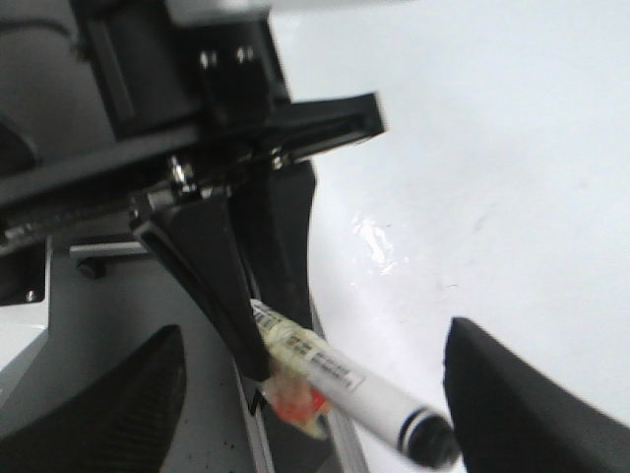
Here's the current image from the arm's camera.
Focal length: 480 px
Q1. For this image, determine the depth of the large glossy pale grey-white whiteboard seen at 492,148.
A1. around 15.5 inches

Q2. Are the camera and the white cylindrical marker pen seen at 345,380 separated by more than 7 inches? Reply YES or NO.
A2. NO

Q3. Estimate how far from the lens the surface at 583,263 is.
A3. around 12.8 inches

